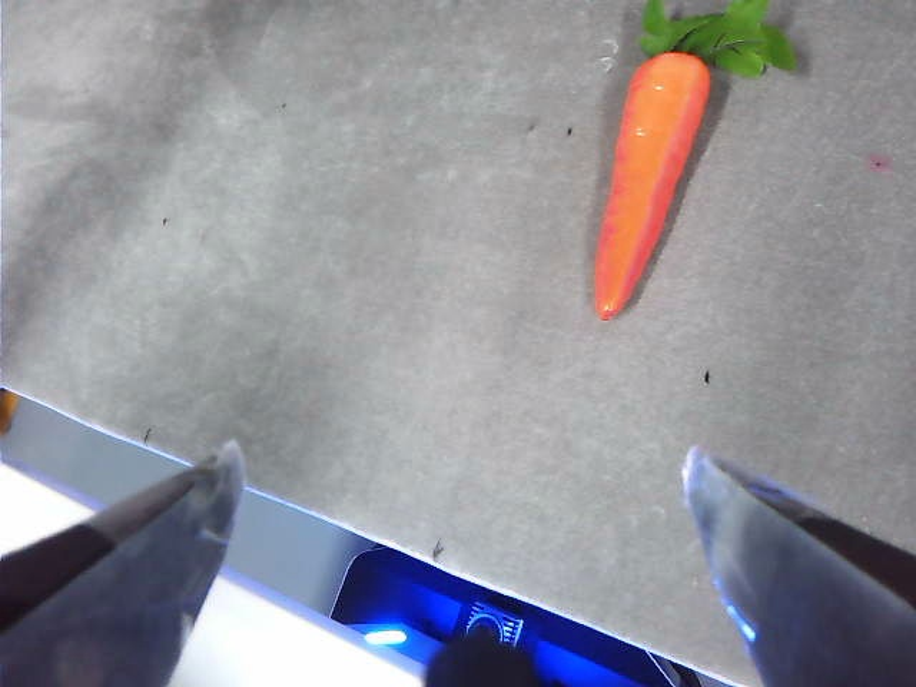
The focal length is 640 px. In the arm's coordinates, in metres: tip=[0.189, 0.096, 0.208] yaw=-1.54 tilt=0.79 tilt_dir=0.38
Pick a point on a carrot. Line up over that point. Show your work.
Carrot: at (651, 172)
Spot straight below the gripper: (598, 536)
Gap right in the image: about 0.041 m
Gap up in the image: about 0.172 m
Image right, in the arm's axes = (cos(yaw), sin(yaw)) = (cos(-1.54), sin(-1.54)) = (0.031, -1.000)
Image up, in the arm's axes = (-sin(yaw), cos(yaw)) = (1.000, 0.031)
Move = gap right * image right + gap up * image up = 0.041 * (0.031, -1.000) + 0.172 * (1.000, 0.031) = (0.173, -0.036) m
New position = tip + move = (0.189, 0.096) + (0.173, -0.036) = (0.362, 0.060) m
Length of the move = sqrt(0.173^2 + (-0.036)^2) = 0.177 m
Lined up already (within 0.02 m)? 0.177 >= 0.02, so no
